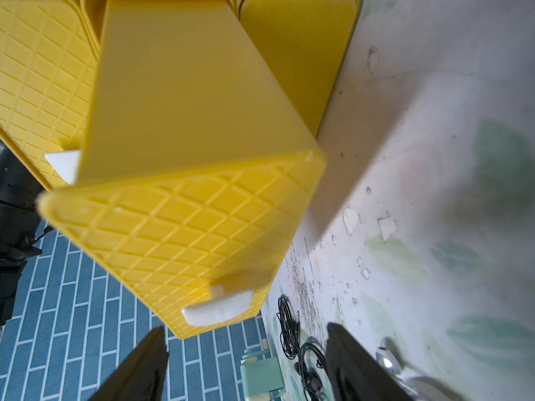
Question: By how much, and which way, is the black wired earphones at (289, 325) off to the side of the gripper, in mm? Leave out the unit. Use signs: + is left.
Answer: -70

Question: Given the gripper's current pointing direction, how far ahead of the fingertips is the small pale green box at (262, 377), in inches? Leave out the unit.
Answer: 7.8

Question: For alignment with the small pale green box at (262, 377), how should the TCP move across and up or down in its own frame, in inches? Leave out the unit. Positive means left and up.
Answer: -1.6, -15.6

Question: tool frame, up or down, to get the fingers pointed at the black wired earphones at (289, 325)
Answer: down

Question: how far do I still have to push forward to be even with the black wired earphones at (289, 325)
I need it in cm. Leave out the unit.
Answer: 16.2

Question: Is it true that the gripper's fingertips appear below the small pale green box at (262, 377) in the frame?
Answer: no

